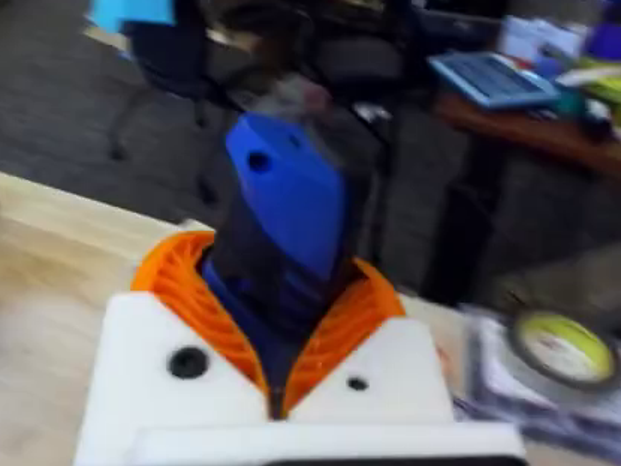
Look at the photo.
In camera coordinates, the spot at 33,194 has a depth of 2.6ft.
A string stretched from the spot at 33,68 to the spot at 392,200 would measure 8.0ft.
When the spot at 123,51 and the spot at 392,200 are compared by camera distance, the farther is the spot at 123,51.
The picture puts the spot at 437,140 at a depth of 9.9ft.
